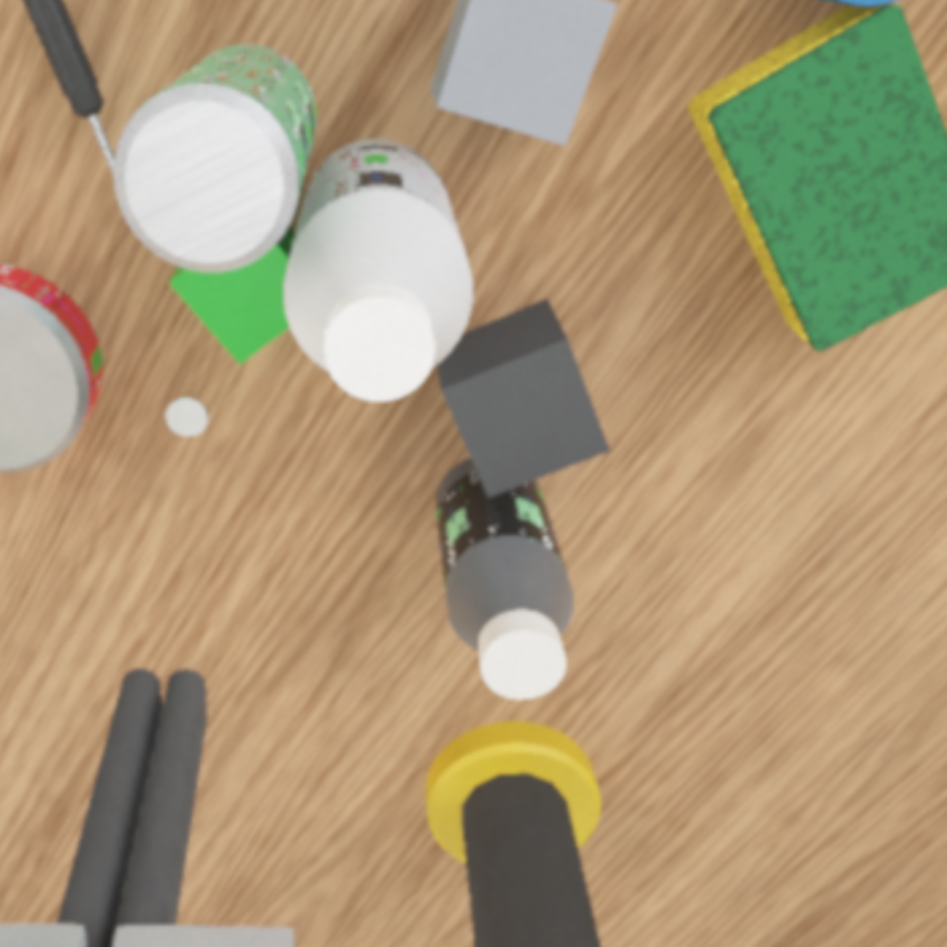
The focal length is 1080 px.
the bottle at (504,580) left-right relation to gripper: right
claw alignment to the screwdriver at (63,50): left: 8.1 cm / up: 3.4 cm
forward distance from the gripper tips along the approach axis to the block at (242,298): 30.3 cm
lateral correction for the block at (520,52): right
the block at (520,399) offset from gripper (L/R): right: 9.3 cm
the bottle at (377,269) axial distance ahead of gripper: 20.5 cm
